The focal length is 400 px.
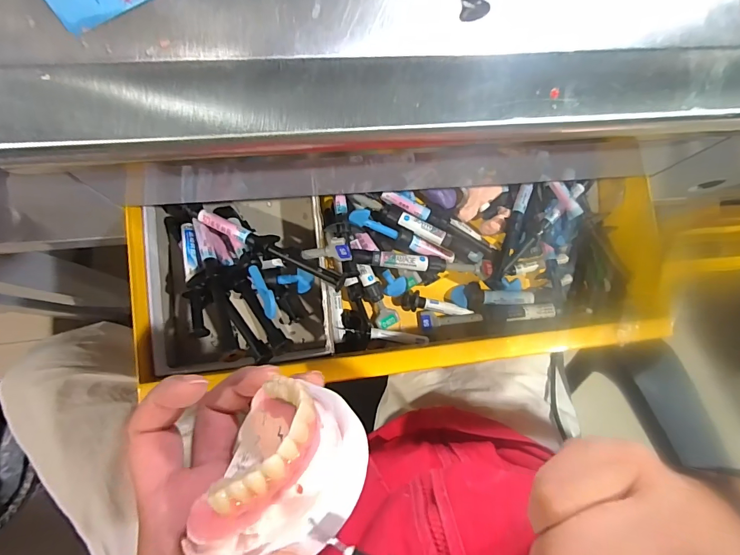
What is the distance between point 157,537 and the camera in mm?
154

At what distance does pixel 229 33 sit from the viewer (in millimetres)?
166

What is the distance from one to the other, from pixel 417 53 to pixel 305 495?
184mm

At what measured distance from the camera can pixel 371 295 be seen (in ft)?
1.107

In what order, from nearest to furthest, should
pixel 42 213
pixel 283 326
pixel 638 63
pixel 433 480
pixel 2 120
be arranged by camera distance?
1. pixel 2 120
2. pixel 638 63
3. pixel 433 480
4. pixel 283 326
5. pixel 42 213

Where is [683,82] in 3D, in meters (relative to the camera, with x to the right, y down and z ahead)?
(0.153, -0.095, 0.193)

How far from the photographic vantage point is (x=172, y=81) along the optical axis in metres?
0.163

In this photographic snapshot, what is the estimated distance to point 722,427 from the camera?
1203 millimetres

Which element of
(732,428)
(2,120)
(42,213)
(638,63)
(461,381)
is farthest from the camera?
(732,428)

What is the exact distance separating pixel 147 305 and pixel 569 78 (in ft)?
0.956

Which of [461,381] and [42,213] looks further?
[42,213]

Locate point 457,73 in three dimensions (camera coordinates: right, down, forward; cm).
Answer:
(3.9, -9.1, 17.7)

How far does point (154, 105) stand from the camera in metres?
0.163

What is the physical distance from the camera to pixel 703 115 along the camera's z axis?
19.7 cm

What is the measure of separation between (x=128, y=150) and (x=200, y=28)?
0.059 meters

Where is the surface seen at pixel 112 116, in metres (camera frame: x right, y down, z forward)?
(-0.105, -0.066, 0.162)

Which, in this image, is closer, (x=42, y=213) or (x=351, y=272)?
(x=351, y=272)

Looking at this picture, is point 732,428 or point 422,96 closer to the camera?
point 422,96

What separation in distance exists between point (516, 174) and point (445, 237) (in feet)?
0.305

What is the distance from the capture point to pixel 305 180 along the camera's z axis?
30.8 centimetres

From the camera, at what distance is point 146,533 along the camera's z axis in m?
0.155

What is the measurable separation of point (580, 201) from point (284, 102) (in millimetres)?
301

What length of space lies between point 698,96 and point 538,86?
0.085 meters
